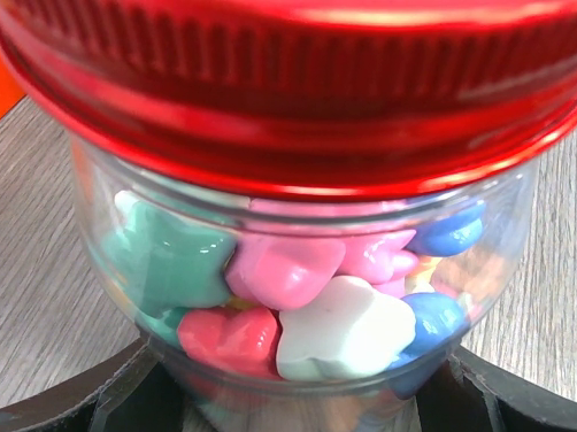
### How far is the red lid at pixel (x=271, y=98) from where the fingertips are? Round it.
11 cm.

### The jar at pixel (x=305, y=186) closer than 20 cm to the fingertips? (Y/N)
Y.

